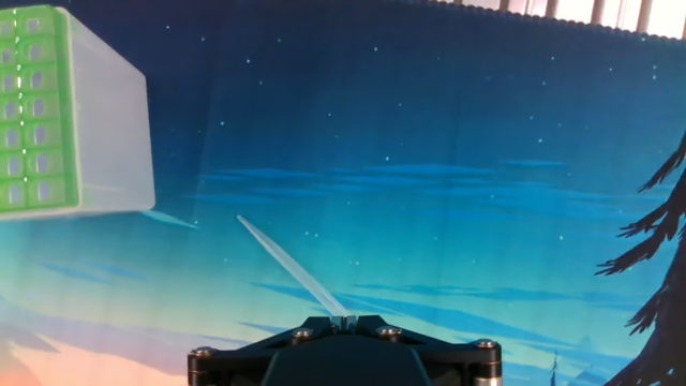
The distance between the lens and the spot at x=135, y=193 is thirty-eight centimetres.
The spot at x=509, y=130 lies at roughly forty-two centimetres from the camera.
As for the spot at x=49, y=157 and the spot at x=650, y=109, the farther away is the spot at x=650, y=109.
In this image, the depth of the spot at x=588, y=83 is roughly forty-two centimetres.
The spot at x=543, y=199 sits forty-two centimetres from the camera.
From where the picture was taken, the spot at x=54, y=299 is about forty-two centimetres away.
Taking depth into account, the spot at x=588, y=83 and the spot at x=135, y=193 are thirty-nine centimetres apart.
